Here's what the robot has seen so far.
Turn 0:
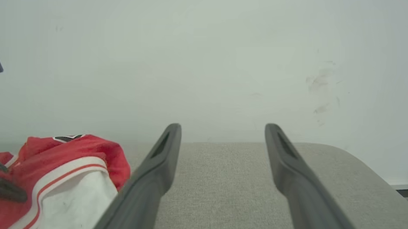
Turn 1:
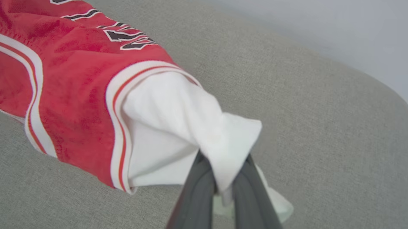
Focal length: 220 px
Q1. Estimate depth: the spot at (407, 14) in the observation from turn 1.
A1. 39 centimetres

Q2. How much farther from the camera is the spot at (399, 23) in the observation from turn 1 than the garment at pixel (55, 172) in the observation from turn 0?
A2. 18 centimetres

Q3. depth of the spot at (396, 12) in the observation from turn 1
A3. 39 centimetres

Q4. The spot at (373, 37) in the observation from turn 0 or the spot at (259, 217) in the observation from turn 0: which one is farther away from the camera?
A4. the spot at (373, 37) in the observation from turn 0

